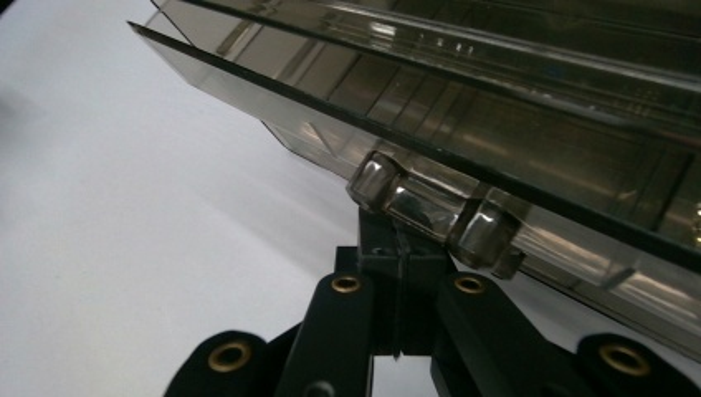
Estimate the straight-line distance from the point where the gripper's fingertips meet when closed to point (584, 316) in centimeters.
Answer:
8.0

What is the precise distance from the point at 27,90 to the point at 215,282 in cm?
33.0

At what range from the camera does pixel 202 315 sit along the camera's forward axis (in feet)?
0.602

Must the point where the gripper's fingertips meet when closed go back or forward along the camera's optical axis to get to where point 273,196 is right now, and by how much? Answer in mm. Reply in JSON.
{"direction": "forward", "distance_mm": 84}

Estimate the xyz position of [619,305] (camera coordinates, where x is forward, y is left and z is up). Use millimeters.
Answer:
(90, -68, -27)

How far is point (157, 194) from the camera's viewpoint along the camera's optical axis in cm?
22.9

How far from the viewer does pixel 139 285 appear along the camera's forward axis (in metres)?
0.206

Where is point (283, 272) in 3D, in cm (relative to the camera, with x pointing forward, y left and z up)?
(17.7, 3.3, -3.6)

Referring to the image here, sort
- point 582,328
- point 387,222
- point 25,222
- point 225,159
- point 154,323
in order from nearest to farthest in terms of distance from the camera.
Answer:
point 387,222 → point 582,328 → point 154,323 → point 225,159 → point 25,222

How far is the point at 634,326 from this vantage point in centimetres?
9.5

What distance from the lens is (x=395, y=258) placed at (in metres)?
0.076

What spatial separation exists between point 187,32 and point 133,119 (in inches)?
7.26

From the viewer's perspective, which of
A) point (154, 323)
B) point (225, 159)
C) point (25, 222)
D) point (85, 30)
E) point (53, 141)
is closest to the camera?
point (154, 323)

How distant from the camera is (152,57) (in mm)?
294

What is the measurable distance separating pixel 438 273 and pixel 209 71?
0.095 m

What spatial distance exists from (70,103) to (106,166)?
106 mm

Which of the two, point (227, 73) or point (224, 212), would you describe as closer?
point (227, 73)

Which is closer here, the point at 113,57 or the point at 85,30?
the point at 113,57

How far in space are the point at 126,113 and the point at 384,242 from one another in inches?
10.91

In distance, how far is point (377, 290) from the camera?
77 mm

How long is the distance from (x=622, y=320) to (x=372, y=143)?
0.084m

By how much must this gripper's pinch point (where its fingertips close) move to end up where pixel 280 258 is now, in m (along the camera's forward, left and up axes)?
(0.068, 0.044, -0.024)

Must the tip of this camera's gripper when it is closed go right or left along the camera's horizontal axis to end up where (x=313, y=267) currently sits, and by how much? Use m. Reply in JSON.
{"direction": "left", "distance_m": 0.026}

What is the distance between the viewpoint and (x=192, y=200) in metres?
0.216

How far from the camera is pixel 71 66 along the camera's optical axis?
1.105ft

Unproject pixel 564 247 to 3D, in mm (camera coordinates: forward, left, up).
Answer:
(64, -38, -9)

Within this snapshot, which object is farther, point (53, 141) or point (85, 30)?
point (85, 30)
